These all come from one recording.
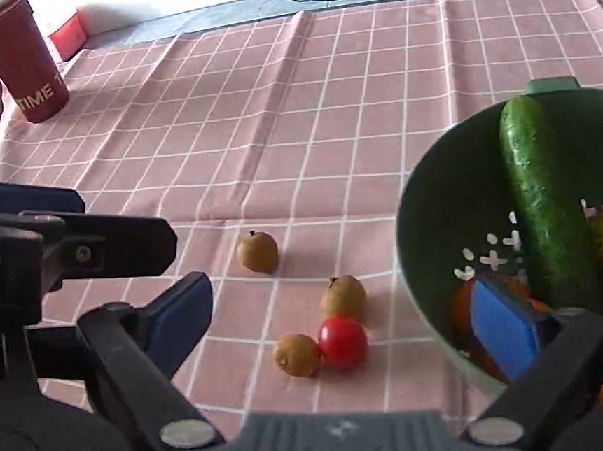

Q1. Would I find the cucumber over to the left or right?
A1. right

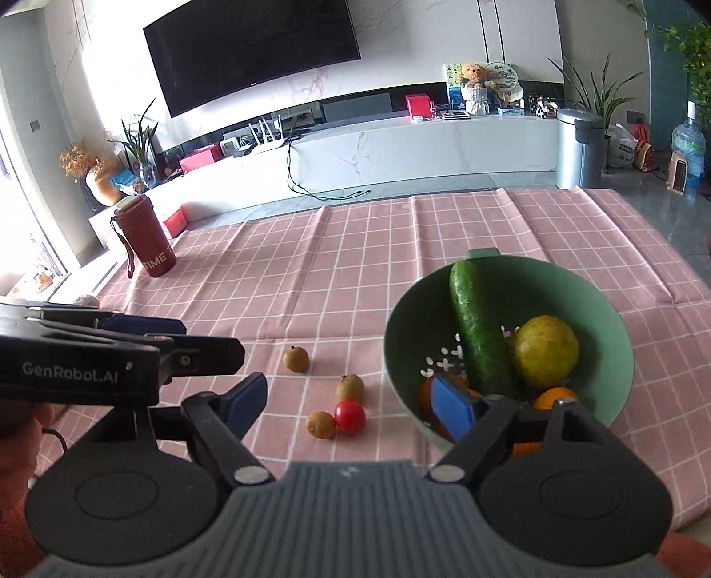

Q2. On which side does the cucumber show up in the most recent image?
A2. right

